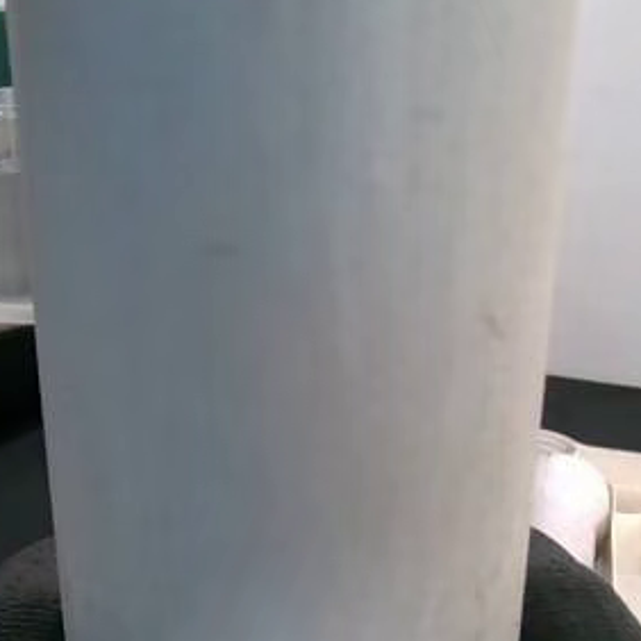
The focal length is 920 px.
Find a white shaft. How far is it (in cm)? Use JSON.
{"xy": [292, 123], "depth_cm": 5.0}
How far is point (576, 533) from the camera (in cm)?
39.9
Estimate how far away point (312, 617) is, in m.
0.056
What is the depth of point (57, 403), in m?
0.061
